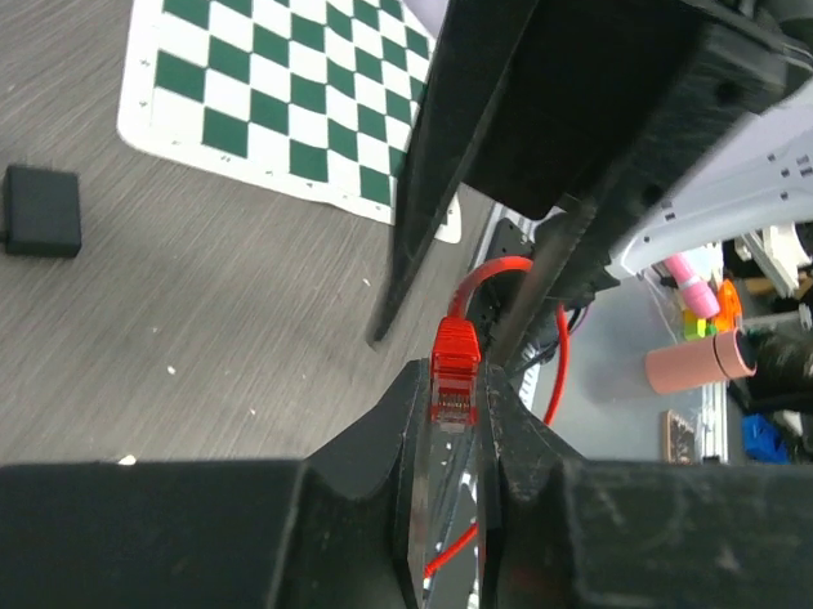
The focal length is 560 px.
Need to know how long the small power adapter seen at (43,228) is before moving on. (Unit: centimetres) -> 5.3 cm.
Depth-wise, which is further back, the red plug or the small power adapter seen at (43,228)? -> The small power adapter.
dist the small power adapter seen at (43,228) to the red plug seen at (456,352)? (Unit: centimetres) -> 30.1 cm.
